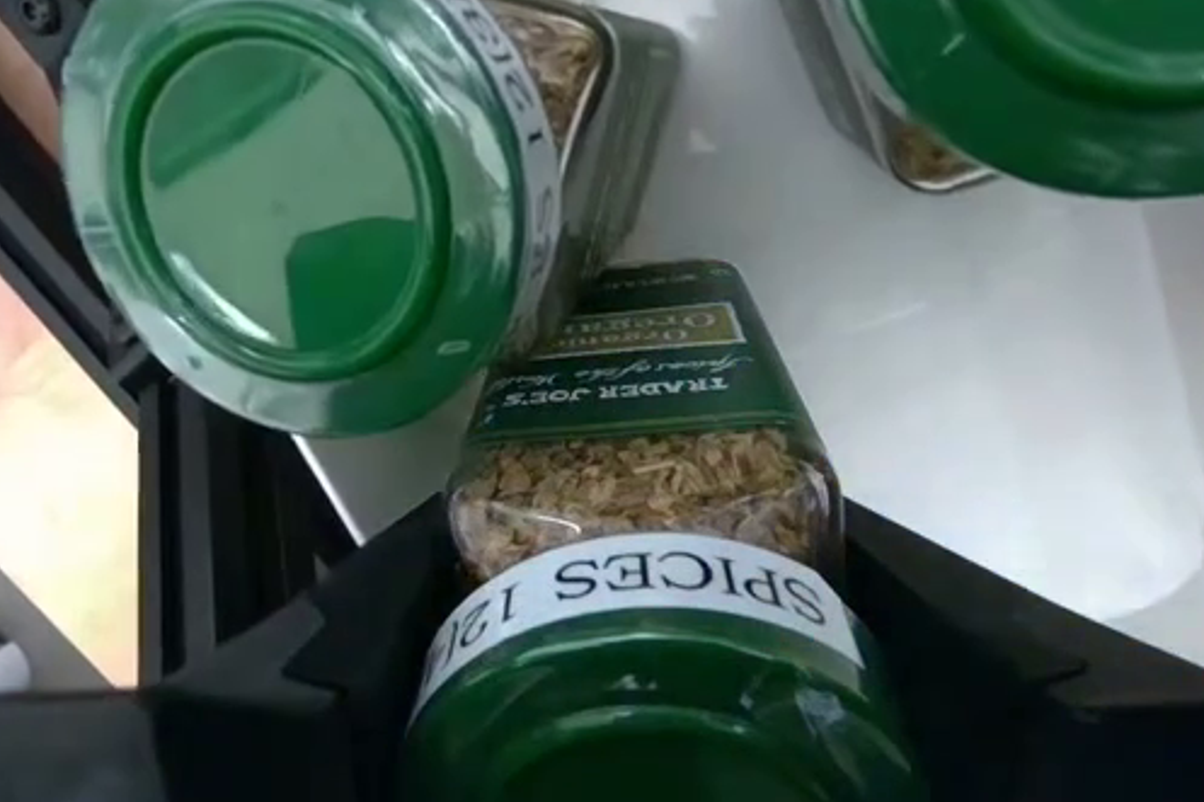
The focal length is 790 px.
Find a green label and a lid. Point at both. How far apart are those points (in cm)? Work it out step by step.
Green label: at (657, 362), depth: about 10.4 cm
Lid: at (291, 170), depth: about 6.9 cm
Difference in the image plane: about 4.0 cm
Depth difference = 10.4 - 6.9 = 3.5 cm
Total distance = sqrt(difference in the image plane^2 + depth difference^2) = sqrt(4.0^2 + 3.5^2) = 5.3 cm
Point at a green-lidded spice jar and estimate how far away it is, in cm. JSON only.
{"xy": [652, 686], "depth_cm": 6.1}
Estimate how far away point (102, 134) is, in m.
0.070
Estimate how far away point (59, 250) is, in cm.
19.2
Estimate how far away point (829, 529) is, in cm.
8.0
